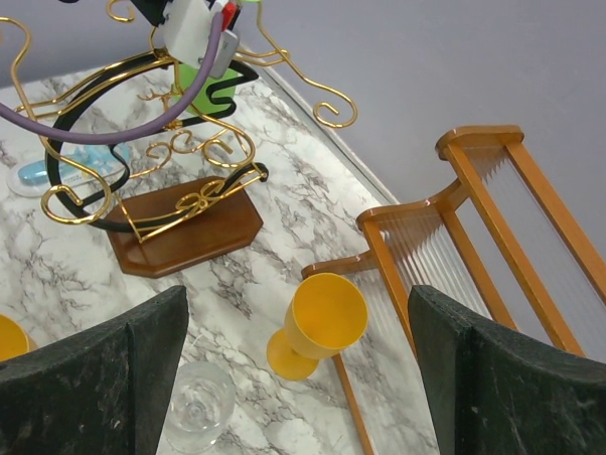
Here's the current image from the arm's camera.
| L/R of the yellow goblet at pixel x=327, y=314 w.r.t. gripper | Right. |
